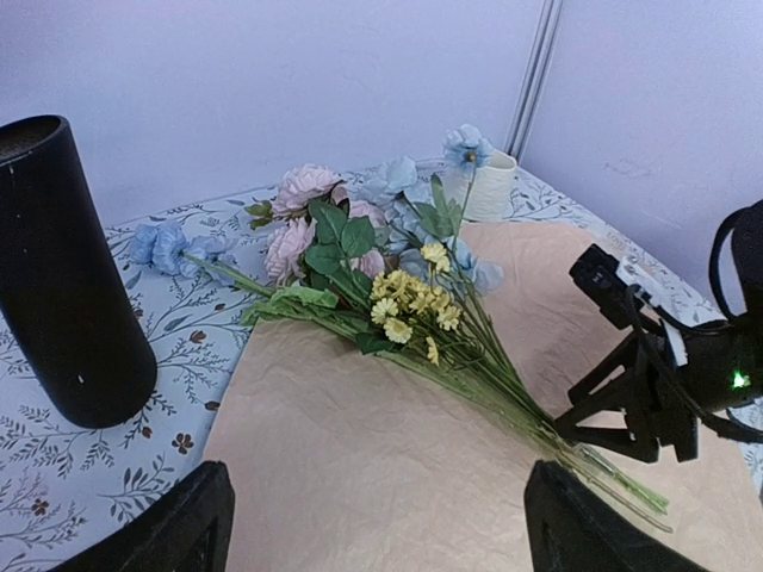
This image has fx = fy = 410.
Query: Relative to the black vase, which way is the green leaf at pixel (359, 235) in the photo: right or left?
Result: right
Query: The green leaf stays put; to reach it, must the black vase move farther from the camera or closer to it?
Result: farther
Query: Ignoring left and right, is the pale blue bloom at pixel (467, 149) up or down from the black vase in the picture?
Result: up
Query: Relative to the pale blue bloom, is the black vase closer to or farther from the camera?
Result: closer
